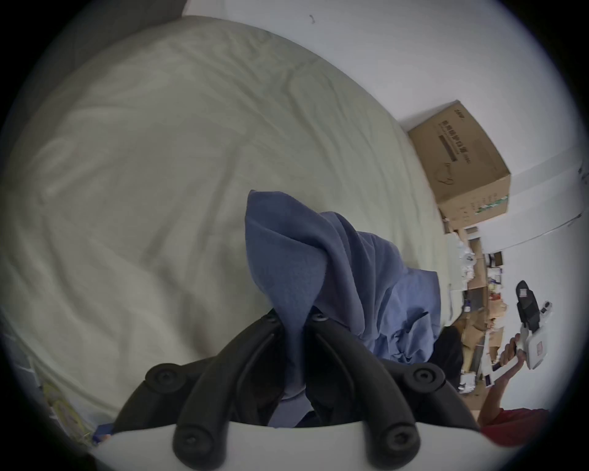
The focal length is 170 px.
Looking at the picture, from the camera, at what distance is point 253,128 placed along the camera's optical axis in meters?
0.209

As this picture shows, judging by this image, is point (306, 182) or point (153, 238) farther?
point (306, 182)

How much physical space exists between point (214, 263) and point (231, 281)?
2.2 centimetres

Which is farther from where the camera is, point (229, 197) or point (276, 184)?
point (276, 184)

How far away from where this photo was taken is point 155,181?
131mm

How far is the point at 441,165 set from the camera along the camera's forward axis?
704 mm

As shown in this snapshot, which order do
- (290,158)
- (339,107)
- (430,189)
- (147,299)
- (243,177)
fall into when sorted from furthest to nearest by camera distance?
(430,189)
(339,107)
(290,158)
(243,177)
(147,299)

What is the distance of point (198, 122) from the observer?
6.62 inches

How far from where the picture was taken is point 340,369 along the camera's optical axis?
0.181 feet

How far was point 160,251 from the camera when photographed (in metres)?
0.122

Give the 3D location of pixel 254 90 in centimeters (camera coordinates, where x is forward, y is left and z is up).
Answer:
(23.3, 7.1, 25.8)

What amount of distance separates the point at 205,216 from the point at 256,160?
0.096m

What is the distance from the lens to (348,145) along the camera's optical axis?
32.5 centimetres

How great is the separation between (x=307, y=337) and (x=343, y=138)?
1.211 ft

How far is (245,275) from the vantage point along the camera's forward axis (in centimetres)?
15.9

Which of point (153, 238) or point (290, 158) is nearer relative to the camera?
point (153, 238)

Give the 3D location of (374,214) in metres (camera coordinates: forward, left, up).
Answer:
(0.303, -0.150, 0.041)

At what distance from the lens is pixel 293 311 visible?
92 mm

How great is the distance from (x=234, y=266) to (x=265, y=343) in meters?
0.098

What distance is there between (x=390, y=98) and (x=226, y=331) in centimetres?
125.0

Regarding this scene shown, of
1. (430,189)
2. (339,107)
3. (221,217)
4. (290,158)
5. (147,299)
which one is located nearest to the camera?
(147,299)

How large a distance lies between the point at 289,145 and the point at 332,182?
0.284 feet

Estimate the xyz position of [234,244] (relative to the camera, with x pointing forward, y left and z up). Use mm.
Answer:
(161, 58, -8)
